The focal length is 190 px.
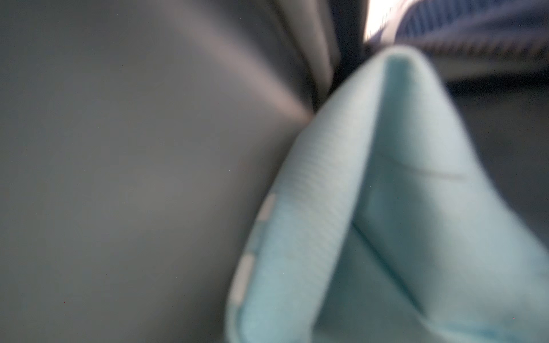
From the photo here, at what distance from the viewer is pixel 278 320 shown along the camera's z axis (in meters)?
0.062

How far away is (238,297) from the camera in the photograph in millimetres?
65

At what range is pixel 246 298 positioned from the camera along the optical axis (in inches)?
2.54

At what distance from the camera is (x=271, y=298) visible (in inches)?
2.53

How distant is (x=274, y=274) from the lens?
0.216 feet

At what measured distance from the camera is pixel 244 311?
63 mm
